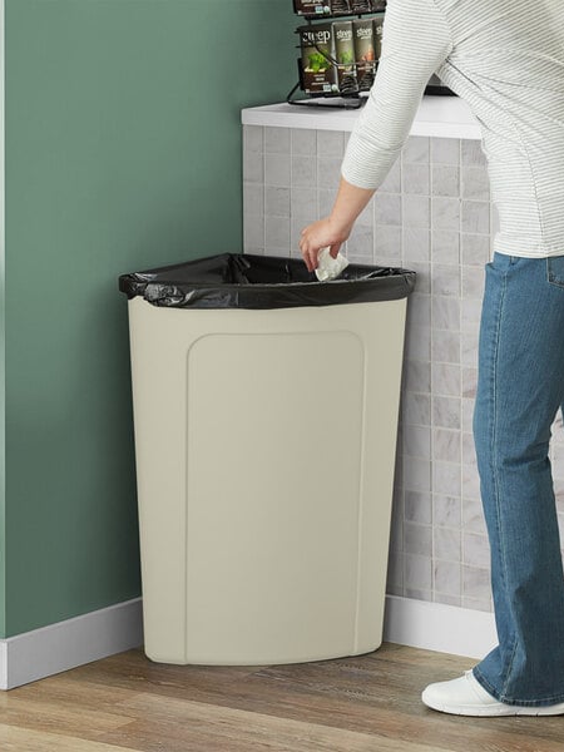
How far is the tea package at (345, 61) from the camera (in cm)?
529.5
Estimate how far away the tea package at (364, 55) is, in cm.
533.0
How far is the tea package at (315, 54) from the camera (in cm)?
528.5
